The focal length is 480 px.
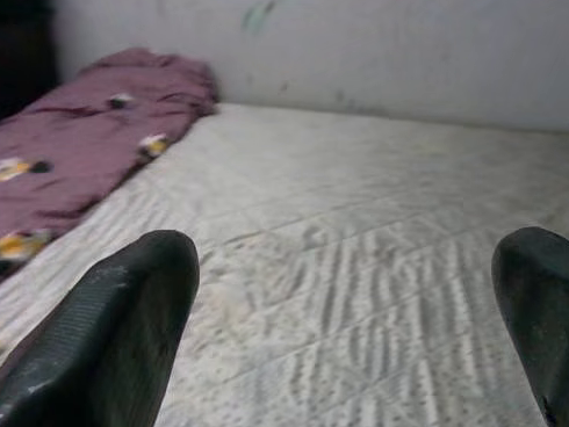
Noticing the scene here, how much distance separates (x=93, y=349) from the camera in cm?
6.2

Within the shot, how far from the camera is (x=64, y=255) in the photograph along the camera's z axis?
2.584 feet

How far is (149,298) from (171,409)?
1.645ft

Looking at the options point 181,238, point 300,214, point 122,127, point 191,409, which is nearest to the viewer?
point 181,238

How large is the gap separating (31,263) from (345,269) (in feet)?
1.62

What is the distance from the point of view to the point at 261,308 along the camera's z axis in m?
0.68

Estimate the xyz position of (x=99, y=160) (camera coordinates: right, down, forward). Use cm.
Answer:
(-40.6, -11.5, 107.3)

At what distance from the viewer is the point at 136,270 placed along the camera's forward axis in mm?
77

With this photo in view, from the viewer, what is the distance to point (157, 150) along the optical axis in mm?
1173

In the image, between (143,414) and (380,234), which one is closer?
(143,414)

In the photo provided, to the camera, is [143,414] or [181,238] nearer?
[143,414]

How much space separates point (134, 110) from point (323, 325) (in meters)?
0.93

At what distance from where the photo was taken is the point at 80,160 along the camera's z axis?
1.07 meters

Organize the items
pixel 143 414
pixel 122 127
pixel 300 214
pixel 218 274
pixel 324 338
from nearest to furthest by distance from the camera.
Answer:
pixel 143 414 < pixel 324 338 < pixel 218 274 < pixel 300 214 < pixel 122 127

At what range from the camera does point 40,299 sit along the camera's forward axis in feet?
2.27

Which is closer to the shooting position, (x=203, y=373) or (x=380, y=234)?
(x=203, y=373)

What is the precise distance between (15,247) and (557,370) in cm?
83.9

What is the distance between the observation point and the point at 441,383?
555 mm

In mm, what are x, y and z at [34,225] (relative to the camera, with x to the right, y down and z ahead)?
(-425, 22, 835)

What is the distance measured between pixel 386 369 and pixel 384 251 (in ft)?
0.89

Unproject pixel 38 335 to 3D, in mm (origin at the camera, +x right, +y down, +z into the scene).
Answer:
(-33, 16, 65)

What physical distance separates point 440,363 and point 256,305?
26.4 cm

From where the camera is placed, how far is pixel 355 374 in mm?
567
